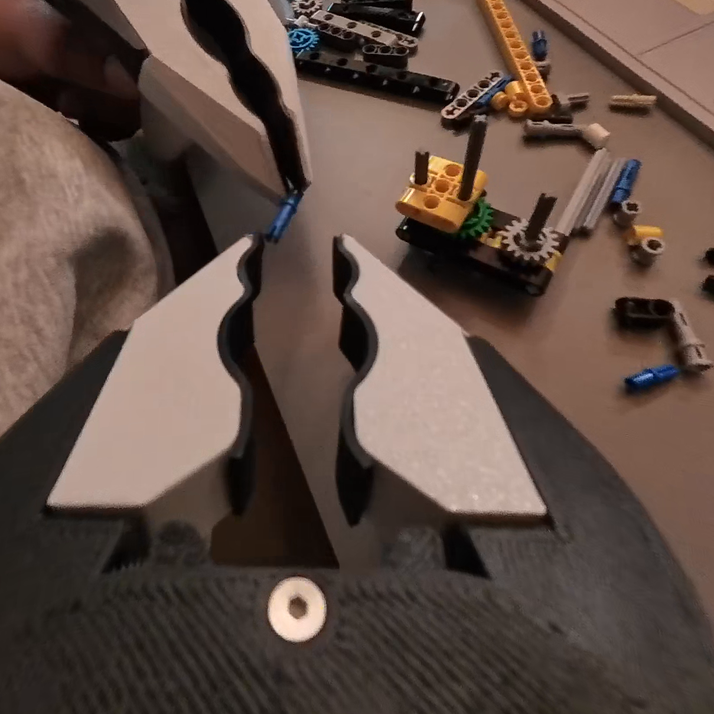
Query: Estimate the camera's range to the spot at pixel column 532, row 369. Report lengths in mm. Just the number.
Result: 172
Query: Next, the distance between the spot at pixel column 202, row 218 and the blue pin at column 283, row 217. Report lengths in mm. Just the number.
Result: 68
Query: does the camera sit more than 400 millimeters from the spot at pixel column 490, row 192
Answer yes or no.
Result: no
Query: Judging from the image, how far is the spot at pixel column 374, row 108 from the spot at pixel column 490, row 192, in mm? Just the number.
Result: 73
Query: whats closer to the camera the blue pin at column 283, row 217 or the spot at pixel column 670, row 28
Result: blue pin at column 283, row 217
Query: From where this photo was taken, how far away is the spot at pixel column 202, row 218, in mm? Just the number.
Result: 205
